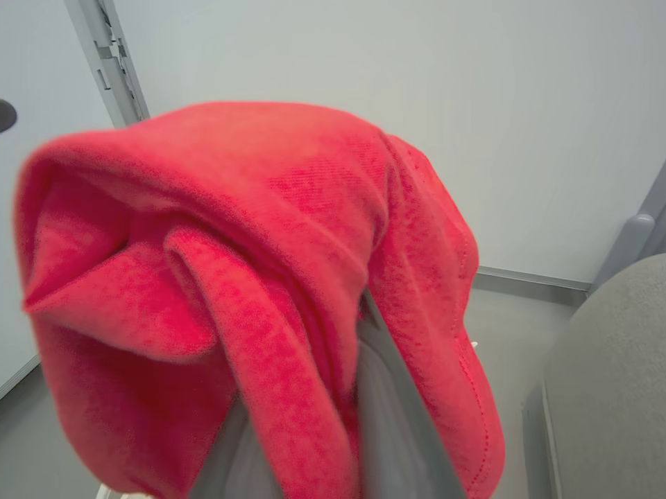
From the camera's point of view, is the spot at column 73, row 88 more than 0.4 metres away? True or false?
True.

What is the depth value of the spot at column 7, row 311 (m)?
0.498 metres.

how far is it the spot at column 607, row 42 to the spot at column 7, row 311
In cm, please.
97.8 centimetres.

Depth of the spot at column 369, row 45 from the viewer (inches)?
21.4 inches.

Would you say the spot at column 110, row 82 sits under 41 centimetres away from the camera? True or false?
False.

